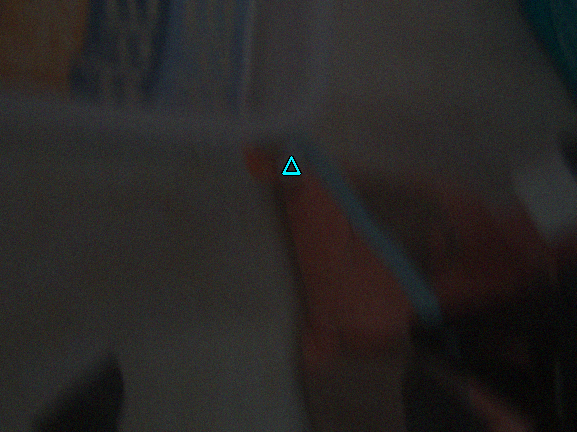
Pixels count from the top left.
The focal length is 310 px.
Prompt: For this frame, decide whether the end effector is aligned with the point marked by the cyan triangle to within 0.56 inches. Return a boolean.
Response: False

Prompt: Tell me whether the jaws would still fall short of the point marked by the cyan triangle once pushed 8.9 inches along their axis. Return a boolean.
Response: False

